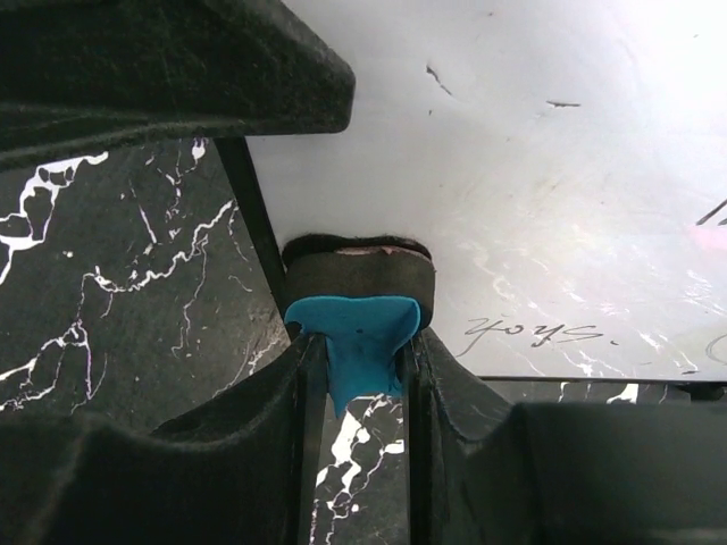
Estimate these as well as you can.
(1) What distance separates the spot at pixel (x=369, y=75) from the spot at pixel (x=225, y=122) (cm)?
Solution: 2.4
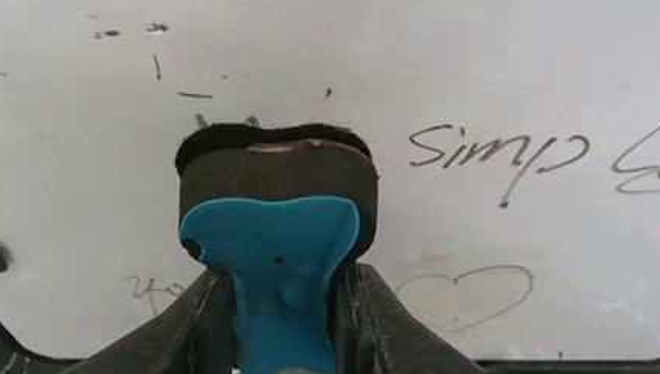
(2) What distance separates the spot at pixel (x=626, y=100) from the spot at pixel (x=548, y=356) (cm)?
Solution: 14.6
